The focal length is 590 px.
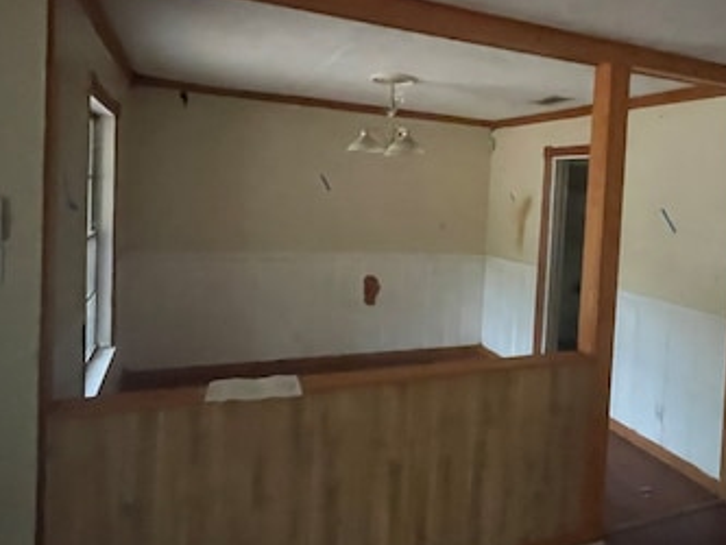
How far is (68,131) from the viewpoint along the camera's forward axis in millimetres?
2152

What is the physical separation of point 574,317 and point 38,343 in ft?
11.9

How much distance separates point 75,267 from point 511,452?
1830mm

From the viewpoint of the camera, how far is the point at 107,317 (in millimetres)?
3745

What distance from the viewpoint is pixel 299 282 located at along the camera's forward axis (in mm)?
4762

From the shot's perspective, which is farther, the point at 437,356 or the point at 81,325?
the point at 437,356

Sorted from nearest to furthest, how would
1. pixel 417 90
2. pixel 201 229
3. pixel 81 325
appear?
pixel 81 325, pixel 417 90, pixel 201 229

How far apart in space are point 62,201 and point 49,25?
0.60 metres

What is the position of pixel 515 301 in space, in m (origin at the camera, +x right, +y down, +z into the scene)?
(1.31, 0.24, 4.81)

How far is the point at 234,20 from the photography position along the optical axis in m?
2.46

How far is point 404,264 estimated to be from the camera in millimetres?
5019

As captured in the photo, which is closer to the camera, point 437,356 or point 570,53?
point 570,53

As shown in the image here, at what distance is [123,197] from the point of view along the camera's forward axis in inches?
154

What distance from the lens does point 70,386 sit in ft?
8.13

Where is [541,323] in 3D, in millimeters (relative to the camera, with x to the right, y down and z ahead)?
(1415, 389, 4433)

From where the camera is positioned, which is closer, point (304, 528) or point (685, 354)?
point (304, 528)

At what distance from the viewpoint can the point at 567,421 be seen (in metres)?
2.40

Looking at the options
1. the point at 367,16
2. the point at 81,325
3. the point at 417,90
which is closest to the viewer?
the point at 367,16

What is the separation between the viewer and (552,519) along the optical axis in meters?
2.45

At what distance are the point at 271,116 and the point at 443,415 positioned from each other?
9.68 ft

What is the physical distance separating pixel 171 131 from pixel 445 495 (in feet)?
10.2

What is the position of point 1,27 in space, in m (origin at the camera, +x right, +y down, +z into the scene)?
(-0.89, -0.63, 1.63)

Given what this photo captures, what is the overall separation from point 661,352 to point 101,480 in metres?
2.86
